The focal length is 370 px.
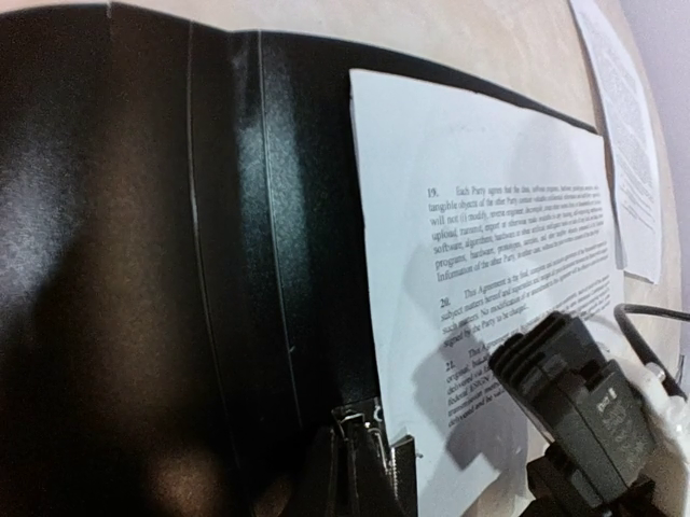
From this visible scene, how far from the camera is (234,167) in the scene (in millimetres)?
87

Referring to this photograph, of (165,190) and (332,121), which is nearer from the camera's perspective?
(165,190)

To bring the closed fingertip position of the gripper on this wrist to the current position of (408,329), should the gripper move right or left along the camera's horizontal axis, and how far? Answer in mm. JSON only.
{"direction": "right", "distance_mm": 20}

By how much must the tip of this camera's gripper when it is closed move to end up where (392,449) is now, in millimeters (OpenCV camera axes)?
(16, 10, 12)

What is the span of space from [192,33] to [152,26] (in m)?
0.011

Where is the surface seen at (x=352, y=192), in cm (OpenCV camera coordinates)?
(0.3, -1.7, 10.3)

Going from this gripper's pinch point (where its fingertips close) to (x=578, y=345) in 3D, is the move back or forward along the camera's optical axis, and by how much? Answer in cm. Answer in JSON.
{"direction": "back", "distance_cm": 2.1}

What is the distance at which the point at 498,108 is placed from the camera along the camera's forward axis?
0.140m

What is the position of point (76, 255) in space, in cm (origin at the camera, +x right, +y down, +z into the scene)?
(-6.0, 0.1, 6.7)

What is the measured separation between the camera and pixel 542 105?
0.169 metres

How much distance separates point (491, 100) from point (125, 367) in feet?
0.523

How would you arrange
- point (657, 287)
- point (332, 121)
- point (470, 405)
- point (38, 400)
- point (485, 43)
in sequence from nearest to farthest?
point (38, 400), point (332, 121), point (470, 405), point (485, 43), point (657, 287)

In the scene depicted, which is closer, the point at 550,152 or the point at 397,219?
the point at 397,219

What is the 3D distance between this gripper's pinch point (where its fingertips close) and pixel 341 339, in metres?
0.029

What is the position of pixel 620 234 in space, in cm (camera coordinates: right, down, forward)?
(20.7, -1.4, 21.9)

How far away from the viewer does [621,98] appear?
0.263 metres

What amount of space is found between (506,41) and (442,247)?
0.128 meters

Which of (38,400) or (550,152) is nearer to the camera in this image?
(38,400)

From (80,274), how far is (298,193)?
58 millimetres

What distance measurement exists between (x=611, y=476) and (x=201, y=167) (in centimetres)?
13.2

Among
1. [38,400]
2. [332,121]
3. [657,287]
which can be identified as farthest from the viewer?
[657,287]

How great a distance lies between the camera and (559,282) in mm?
160

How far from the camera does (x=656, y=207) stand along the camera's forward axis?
0.988 feet

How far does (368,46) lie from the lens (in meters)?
0.109

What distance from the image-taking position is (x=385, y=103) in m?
0.109

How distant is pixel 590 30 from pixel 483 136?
26.2 cm

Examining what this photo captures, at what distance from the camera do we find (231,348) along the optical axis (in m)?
0.084
